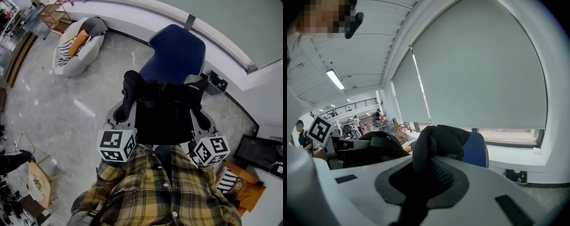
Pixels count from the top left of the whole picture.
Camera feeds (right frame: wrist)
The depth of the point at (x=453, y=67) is 88 cm.
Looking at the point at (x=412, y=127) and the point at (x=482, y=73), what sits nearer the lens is the point at (x=482, y=73).
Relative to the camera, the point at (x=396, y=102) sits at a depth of 275 cm.
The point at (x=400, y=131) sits 246 cm from the camera.
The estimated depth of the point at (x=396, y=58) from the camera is 166 cm.
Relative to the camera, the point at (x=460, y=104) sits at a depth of 95 cm.
